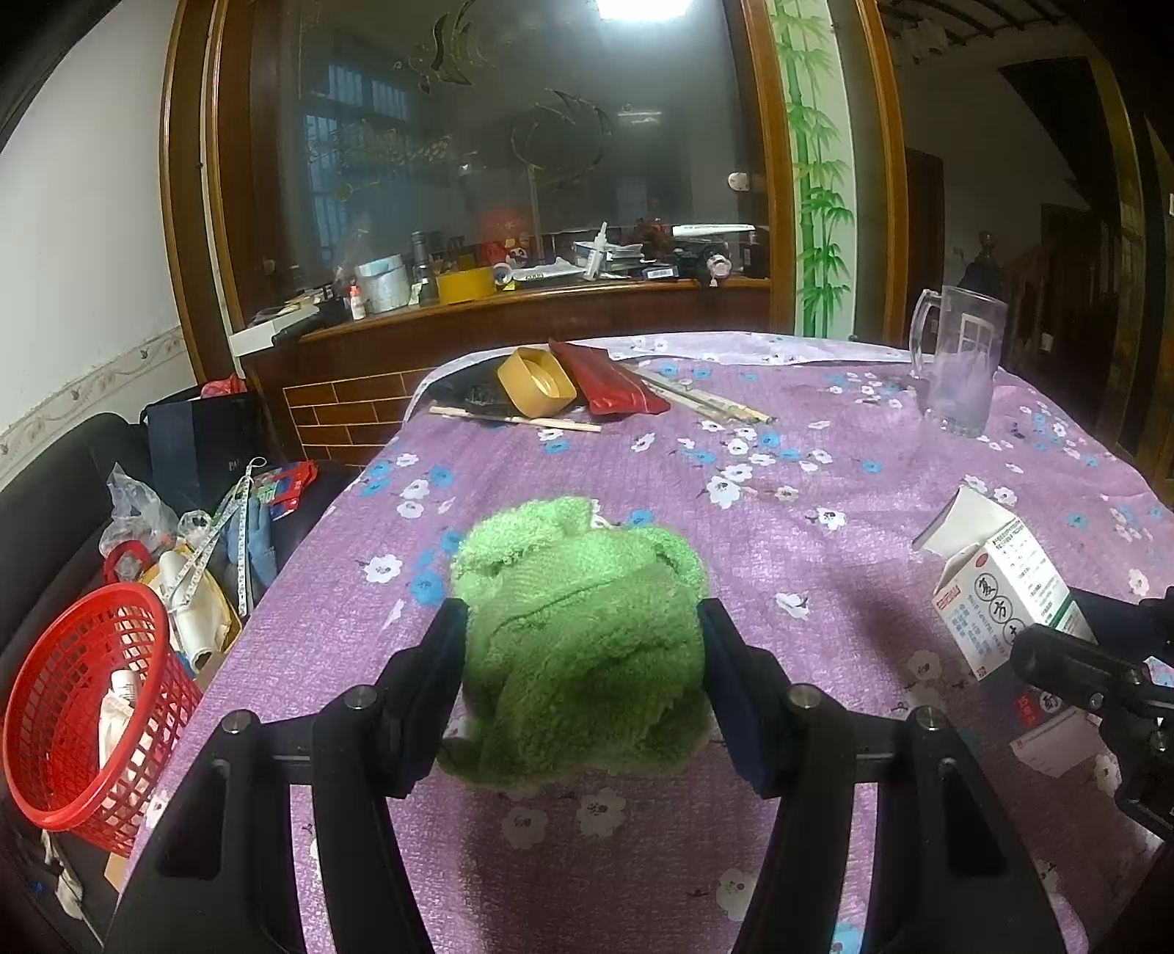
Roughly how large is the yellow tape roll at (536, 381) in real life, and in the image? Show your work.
True size ≈ 7.3 cm
Edges: (514, 350), (556, 414)
Size in the image = sqrt((556 - 514)^2 + (414 - 350)^2) = 77 px
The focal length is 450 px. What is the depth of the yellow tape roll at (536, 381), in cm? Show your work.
Depth = focal length * true size / size in the image = 450 * 7.3 / 77 = 42.7 cm
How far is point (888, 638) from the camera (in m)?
0.179
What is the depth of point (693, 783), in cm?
14.1
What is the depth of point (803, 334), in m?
0.871
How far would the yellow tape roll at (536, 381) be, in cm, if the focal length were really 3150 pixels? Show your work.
Depth = focal length * true size / size in the image = 3150 * 7.3 / 77 = 298.6 cm
